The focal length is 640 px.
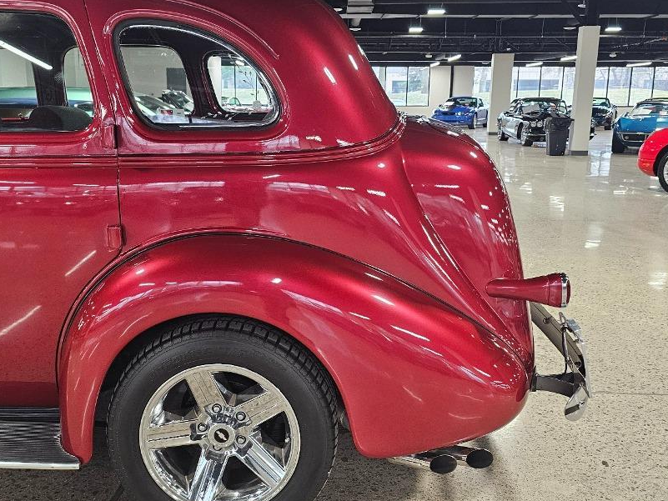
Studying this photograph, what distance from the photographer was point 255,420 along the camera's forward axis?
2007 mm

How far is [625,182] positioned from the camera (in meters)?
11.1

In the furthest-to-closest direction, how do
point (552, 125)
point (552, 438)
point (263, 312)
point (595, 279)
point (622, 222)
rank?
point (552, 125), point (622, 222), point (595, 279), point (552, 438), point (263, 312)

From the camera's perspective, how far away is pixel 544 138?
1946 cm

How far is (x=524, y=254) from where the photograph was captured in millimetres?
5855

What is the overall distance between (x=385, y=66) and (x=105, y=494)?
40.3 metres

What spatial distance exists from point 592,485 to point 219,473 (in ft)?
4.59

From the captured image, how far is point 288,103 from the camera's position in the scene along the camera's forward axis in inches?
79.6

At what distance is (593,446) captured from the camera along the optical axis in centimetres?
274

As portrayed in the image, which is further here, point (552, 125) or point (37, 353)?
point (552, 125)

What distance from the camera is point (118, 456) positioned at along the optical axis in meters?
2.02

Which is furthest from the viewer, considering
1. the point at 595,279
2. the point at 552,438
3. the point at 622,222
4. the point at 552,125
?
the point at 552,125

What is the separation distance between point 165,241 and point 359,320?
654 millimetres

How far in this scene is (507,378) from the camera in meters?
2.05

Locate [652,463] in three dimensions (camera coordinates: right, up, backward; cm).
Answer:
(127, -85, -262)

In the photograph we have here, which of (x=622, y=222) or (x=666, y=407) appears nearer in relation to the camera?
(x=666, y=407)

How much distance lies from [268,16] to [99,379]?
1259 millimetres

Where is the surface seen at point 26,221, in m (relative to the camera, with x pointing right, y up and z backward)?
(-0.96, 0.09, -1.99)

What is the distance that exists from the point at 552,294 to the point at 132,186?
1375 millimetres

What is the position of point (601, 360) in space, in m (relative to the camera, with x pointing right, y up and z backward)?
(1.48, -0.61, -3.62)

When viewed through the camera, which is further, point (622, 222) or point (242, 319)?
point (622, 222)

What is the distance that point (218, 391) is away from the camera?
2.00 metres

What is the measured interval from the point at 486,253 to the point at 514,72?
171ft
